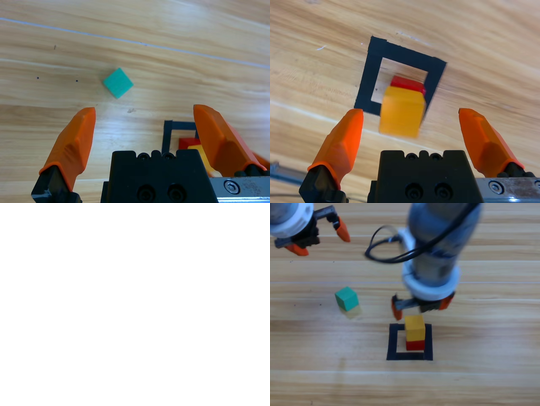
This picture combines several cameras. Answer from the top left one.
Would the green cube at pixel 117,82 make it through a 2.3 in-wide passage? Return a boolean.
True
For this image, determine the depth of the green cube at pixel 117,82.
It's about 29.3 cm away.
